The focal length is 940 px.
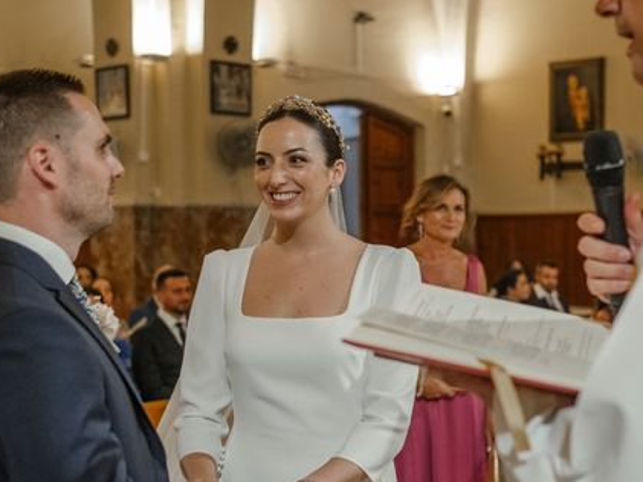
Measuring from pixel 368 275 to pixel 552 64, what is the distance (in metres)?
11.8

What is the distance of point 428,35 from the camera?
46.1 ft

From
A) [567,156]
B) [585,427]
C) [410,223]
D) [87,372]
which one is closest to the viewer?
[585,427]

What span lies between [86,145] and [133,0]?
8894 mm

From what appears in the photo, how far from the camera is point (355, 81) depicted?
42.9ft

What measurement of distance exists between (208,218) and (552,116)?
5687mm

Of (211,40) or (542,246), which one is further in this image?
(542,246)

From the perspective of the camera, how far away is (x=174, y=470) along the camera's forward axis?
9.53 feet

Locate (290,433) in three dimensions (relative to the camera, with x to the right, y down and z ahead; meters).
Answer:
(-0.08, 0.50, 2.41)

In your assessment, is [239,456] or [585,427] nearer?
[585,427]

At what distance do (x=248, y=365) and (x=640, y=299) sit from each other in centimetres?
145

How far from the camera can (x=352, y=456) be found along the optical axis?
7.45 feet

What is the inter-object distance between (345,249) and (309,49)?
10219mm

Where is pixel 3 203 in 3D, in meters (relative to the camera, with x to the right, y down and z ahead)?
(-0.59, -0.07, 1.78)

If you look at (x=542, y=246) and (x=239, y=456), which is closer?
(x=239, y=456)

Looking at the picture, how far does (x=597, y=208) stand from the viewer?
1530 mm

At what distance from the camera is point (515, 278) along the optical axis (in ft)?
30.4

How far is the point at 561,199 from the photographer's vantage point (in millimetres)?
13461

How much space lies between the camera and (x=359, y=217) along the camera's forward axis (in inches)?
558

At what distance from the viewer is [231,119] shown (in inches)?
426

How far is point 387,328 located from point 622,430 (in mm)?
372

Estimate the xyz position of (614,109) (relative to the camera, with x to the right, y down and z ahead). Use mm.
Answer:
(4111, -1853, 12963)

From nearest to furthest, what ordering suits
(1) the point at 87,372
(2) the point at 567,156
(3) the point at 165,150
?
(1) the point at 87,372
(3) the point at 165,150
(2) the point at 567,156
